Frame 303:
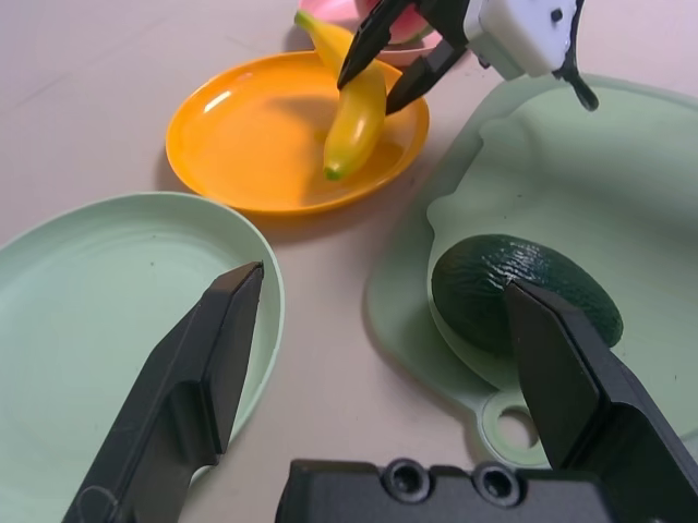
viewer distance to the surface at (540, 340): 4.1 inches
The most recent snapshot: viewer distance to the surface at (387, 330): 9.5 inches
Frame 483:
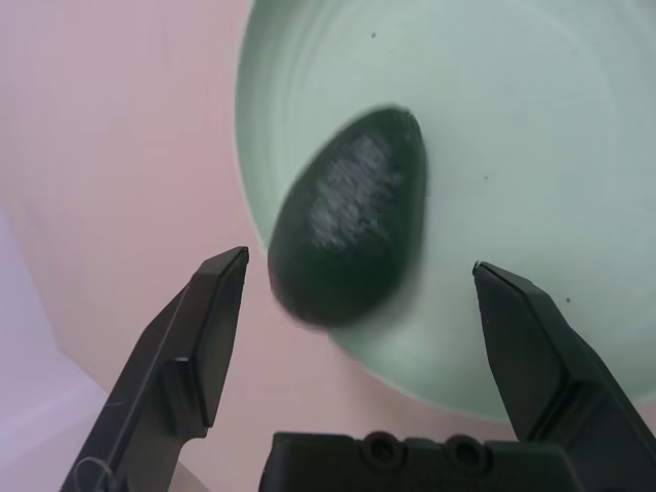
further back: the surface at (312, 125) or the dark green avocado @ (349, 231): the surface at (312, 125)
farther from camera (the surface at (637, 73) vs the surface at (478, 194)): the surface at (478, 194)
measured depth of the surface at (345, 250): 5.4 inches
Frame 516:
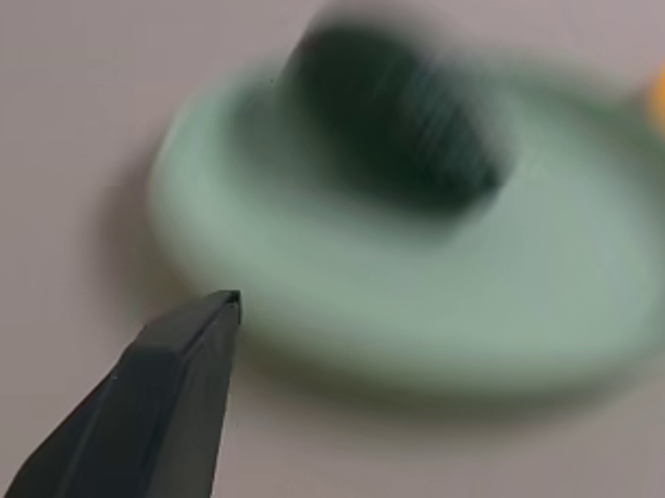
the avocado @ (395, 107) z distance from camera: 10.6 inches
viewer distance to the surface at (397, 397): 8.8 inches
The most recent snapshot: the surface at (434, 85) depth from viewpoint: 10.8 inches
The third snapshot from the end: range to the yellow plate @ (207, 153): 13.4 inches
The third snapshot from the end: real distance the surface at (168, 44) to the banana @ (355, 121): 11.9 inches
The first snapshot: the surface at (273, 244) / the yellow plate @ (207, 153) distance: 4.4 inches
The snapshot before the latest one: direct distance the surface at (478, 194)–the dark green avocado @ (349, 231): 2.0 inches
